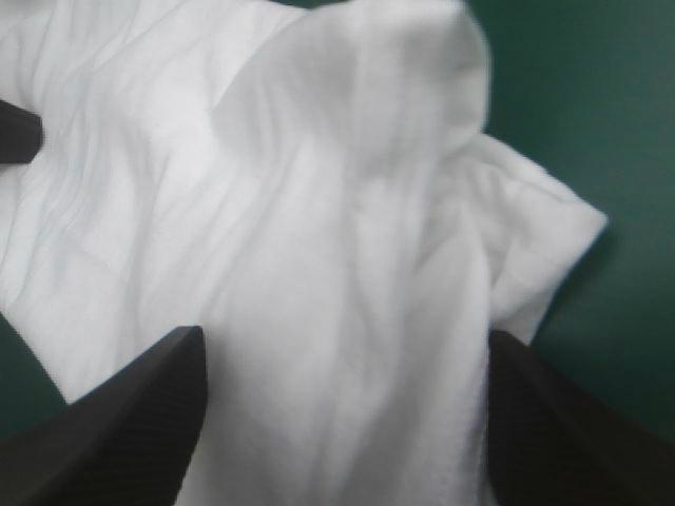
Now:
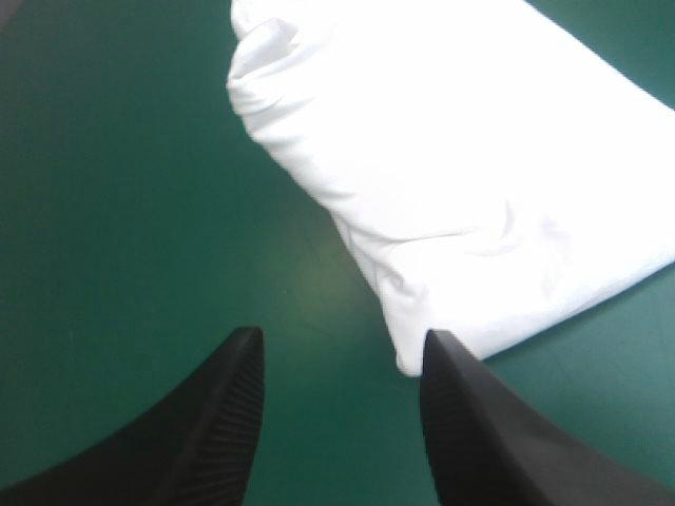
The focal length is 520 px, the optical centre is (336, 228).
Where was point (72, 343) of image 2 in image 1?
out of view
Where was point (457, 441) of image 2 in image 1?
on the gripper
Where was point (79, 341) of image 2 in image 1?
out of view
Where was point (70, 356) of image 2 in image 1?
out of view
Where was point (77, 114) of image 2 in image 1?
out of view
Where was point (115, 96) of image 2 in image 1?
out of view
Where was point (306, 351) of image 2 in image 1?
out of view
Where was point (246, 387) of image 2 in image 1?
on the gripper
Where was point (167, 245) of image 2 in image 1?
out of view
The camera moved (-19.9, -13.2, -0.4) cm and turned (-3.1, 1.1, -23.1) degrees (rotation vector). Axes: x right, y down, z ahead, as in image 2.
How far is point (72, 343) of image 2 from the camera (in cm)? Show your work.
Match in image 1: out of view, so can't triangulate
Depth ≈ 37.5 cm
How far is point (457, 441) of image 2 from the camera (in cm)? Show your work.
Match in image 1: it moves with the camera, so can't triangulate
Depth ≈ 9.2 cm
